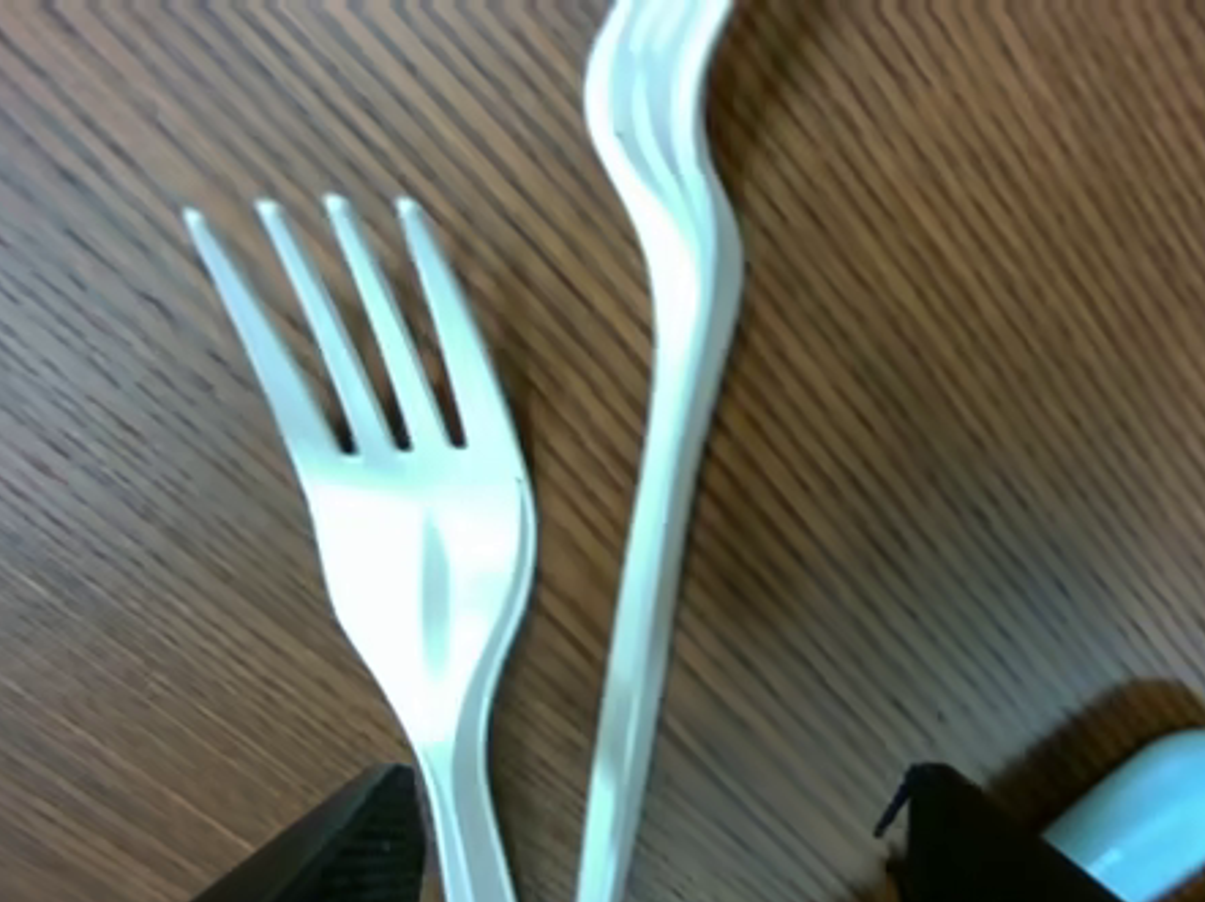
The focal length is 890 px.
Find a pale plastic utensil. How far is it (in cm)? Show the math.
Position in the image: (423, 508)
Endpoints: (333, 603), (536, 529)
Span in pixels = √((536 − 333)² + (603 − 529)²) = 216 px
Actual span ≈ 2.8 cm
Distance = focal length × actual span / span in pixels = 890 × 2.8 / 216 = 11.5 cm
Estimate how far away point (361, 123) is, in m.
0.095
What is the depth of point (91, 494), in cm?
10.8
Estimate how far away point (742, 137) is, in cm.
9.6
